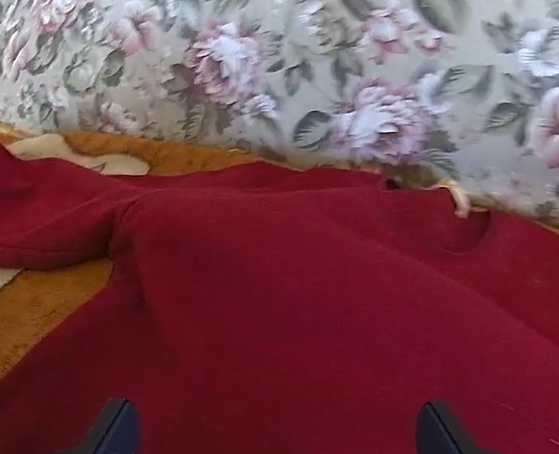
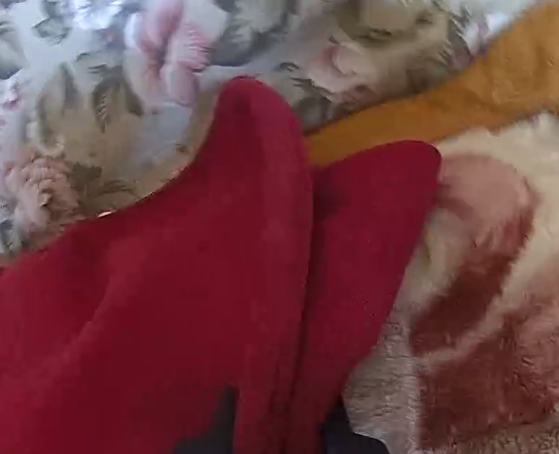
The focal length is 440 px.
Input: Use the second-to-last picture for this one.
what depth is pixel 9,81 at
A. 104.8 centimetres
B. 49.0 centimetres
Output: B.
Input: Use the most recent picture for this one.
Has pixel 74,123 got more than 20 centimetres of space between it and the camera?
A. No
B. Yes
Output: B.
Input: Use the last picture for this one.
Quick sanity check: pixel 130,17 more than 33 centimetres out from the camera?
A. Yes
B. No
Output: B.
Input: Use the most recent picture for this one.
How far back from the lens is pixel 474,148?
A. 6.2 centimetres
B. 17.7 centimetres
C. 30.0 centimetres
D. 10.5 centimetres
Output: B.
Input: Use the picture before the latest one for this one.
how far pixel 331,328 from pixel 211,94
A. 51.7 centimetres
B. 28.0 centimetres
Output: B.
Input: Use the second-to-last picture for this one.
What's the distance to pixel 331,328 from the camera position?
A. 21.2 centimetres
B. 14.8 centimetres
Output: A.
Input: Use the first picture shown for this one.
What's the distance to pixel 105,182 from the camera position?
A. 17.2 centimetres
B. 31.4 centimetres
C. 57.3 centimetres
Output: B.
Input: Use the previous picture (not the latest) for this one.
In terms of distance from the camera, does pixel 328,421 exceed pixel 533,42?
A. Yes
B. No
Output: B.
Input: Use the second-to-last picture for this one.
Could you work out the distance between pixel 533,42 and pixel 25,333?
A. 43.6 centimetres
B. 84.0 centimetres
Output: A.
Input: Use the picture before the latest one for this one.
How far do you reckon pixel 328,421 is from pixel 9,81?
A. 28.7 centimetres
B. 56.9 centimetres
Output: B.
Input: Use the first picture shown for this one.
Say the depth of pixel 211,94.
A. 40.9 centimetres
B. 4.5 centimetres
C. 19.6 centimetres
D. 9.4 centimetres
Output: A.
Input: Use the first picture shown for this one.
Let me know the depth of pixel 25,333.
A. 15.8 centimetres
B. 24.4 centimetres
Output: B.
